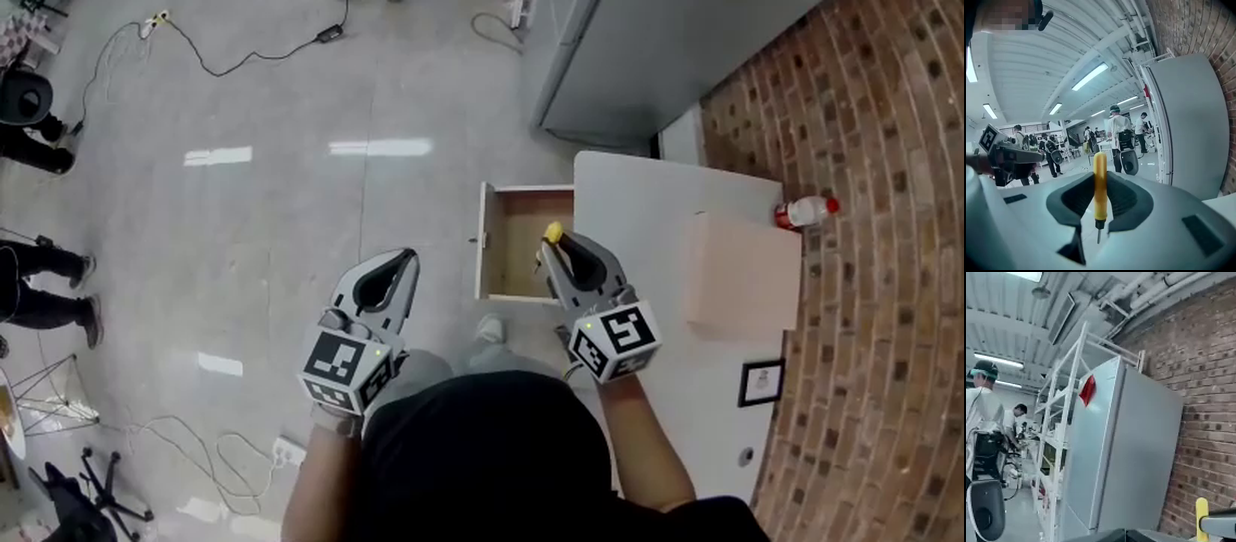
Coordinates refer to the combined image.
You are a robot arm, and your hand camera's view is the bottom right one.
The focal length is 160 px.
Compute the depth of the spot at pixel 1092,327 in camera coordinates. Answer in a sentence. I'd estimate 2.23 m.
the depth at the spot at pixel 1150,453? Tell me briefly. About 0.84 m from the camera.
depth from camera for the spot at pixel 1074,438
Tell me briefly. Somewhere near 1.04 m.
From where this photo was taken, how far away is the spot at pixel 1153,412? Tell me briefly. 0.87 m or so.
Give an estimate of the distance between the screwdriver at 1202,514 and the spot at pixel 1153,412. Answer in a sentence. The distance is about 0.72 m.
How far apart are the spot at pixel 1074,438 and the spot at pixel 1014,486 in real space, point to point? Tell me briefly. About 2.14 m apart.
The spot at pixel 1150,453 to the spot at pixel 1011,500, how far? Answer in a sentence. They're about 2.16 m apart.
